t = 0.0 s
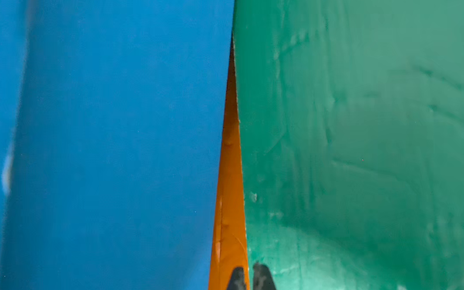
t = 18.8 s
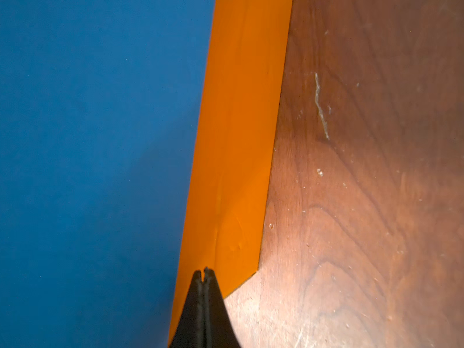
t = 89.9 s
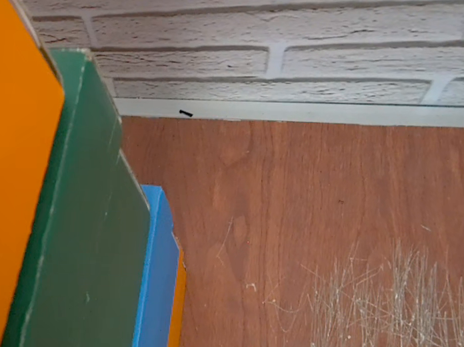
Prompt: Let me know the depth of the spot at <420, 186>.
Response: 46.2 cm

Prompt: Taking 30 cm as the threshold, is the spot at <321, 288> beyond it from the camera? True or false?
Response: true

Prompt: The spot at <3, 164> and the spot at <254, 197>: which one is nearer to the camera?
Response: the spot at <3, 164>

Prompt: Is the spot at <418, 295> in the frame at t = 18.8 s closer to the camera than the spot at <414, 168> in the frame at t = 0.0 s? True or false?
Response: false

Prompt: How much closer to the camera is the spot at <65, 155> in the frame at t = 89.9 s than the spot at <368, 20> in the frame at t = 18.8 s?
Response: 5.5 cm

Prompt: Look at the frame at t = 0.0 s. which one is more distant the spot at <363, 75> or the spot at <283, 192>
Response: the spot at <283, 192>

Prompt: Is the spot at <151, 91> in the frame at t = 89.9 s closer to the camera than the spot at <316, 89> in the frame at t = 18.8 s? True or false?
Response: false

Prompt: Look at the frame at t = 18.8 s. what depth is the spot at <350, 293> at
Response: 15.3 cm

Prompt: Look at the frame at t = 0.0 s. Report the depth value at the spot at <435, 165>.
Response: 9.0 cm

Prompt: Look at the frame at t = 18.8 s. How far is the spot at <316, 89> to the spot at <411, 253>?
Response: 12.2 cm

